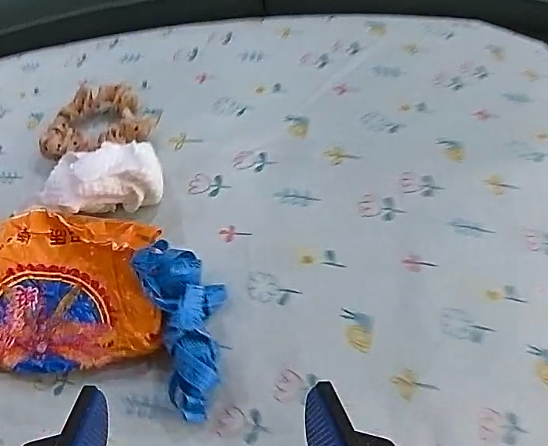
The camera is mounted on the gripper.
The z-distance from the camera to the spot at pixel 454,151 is 28.6 cm.
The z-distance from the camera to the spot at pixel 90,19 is 70.0 cm.
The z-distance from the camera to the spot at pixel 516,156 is 28.2 cm.
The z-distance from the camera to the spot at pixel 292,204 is 26.8 cm.
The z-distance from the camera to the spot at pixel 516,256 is 24.2 cm.
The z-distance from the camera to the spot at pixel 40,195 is 28.3 cm.
